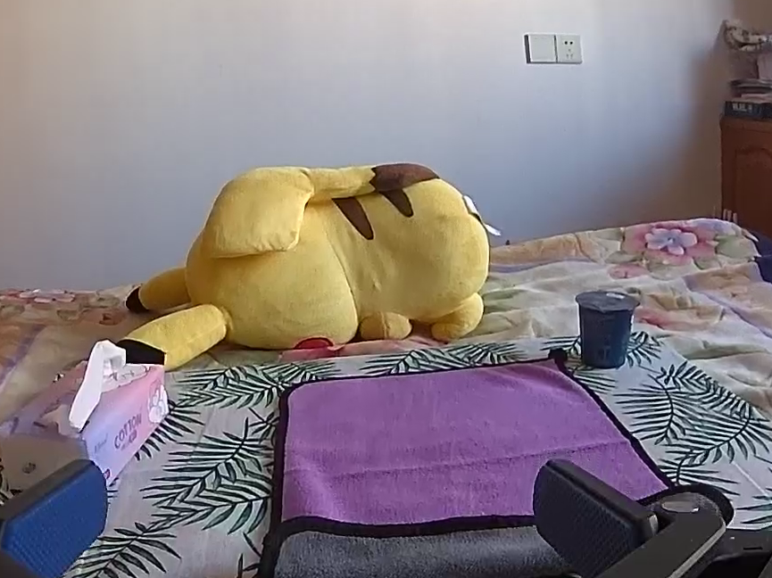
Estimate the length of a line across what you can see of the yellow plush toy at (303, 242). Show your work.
Real size ≈ 21.7 cm
Opposite edges: (296, 168), (313, 338)
Size in the image = √((313 − 296)² + (338 − 168)²) = 171 px
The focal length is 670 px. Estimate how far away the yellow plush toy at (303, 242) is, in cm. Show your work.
Depth = focal length × real size / size in the image = 670 × 21.7 / 171 = 85.0 cm
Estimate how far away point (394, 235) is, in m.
0.823
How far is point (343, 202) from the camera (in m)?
0.846
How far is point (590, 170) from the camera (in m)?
1.836
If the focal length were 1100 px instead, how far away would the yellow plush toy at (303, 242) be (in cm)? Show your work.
Depth = focal length × real size / size in the image = 1100 × 21.7 / 171 = 139.6 cm
